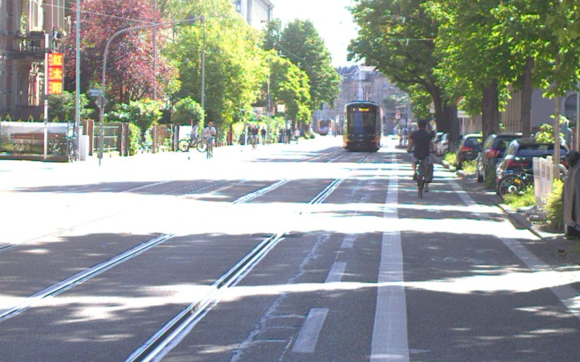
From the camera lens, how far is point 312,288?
1730 cm

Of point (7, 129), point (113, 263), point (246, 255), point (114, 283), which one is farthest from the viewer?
point (7, 129)

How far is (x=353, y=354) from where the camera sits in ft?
41.3

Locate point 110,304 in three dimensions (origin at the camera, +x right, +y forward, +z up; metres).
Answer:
(-1.43, 15.62, -0.98)

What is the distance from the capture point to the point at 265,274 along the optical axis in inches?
747

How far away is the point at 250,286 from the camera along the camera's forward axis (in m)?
17.6

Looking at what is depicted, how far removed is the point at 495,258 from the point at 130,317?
843cm

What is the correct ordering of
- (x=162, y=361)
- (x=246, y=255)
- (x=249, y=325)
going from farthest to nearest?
(x=246, y=255) → (x=249, y=325) → (x=162, y=361)

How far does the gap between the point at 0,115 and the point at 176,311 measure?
6288 centimetres

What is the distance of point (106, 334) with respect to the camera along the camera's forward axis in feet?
44.1

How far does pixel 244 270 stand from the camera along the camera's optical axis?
766 inches

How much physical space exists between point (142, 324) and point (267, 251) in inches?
315

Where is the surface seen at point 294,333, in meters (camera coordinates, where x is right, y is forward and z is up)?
(0.03, 13.68, -1.05)

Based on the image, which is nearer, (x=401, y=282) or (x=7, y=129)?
(x=401, y=282)

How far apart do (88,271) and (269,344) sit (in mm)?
6145

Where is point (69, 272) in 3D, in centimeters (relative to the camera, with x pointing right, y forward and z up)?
(-211, 1871, -87)

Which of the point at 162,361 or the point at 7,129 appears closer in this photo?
the point at 162,361

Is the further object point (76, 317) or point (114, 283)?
point (114, 283)

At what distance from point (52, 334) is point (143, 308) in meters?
2.03

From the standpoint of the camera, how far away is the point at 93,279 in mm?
18091

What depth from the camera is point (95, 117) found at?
7772 centimetres

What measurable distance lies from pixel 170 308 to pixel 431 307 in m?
2.18

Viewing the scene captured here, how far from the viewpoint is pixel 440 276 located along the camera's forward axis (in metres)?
19.2
